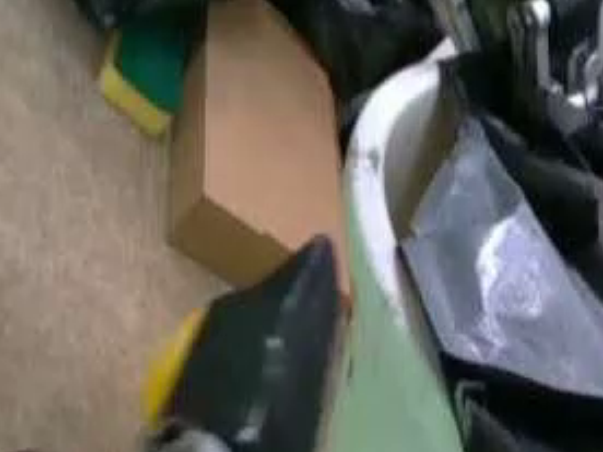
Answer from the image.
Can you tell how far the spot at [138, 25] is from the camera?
70.1cm or so.
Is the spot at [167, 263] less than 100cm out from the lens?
Yes.
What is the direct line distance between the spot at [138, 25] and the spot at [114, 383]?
26.5cm
